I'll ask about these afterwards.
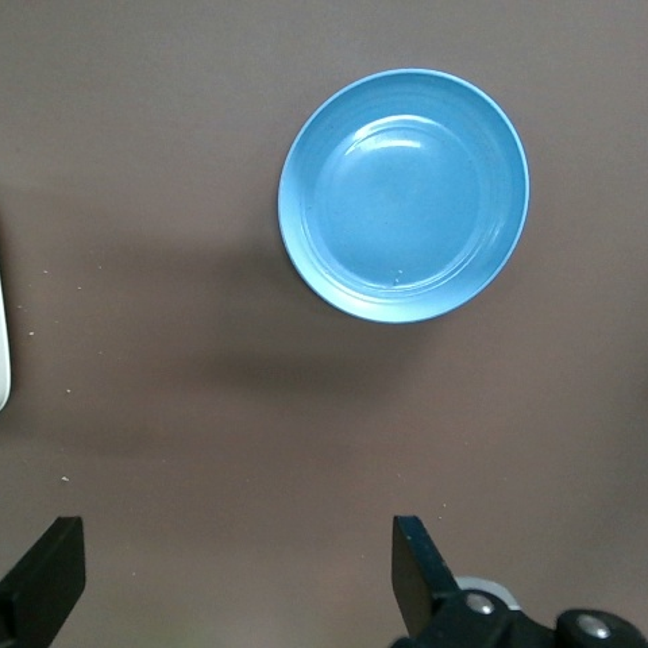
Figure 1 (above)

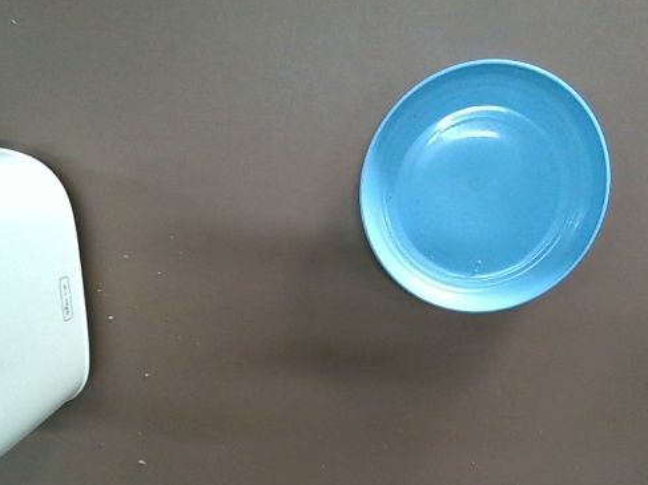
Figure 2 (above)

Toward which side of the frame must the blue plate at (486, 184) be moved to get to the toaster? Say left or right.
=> left
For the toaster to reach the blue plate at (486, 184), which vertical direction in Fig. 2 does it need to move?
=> up
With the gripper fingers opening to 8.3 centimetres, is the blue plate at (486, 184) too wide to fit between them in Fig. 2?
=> yep
